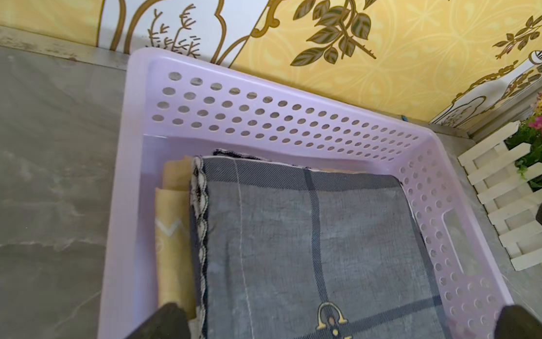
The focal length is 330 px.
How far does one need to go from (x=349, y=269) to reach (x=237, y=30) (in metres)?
0.246

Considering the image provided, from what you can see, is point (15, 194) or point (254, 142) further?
point (254, 142)

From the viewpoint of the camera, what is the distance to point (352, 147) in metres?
0.371

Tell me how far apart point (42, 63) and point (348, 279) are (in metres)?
0.285

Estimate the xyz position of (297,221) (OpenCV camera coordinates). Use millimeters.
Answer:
(24, 40, 276)

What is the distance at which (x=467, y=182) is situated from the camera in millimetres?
539

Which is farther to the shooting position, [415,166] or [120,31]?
[415,166]

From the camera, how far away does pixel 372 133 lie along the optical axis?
0.352m

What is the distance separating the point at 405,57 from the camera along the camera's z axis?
427 mm

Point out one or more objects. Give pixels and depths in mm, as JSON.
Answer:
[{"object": "tan cloth", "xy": [171, 219], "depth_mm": 245}]

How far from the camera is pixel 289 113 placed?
0.299 meters

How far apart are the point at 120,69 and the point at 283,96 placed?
148mm

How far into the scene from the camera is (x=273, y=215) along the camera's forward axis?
0.878ft

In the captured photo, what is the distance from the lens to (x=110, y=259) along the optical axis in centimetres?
16.4

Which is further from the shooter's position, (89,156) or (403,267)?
(403,267)

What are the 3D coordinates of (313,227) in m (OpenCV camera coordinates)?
(0.038, 0.046, 0.280)

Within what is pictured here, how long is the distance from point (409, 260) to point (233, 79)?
219 millimetres

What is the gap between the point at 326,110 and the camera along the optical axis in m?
0.306
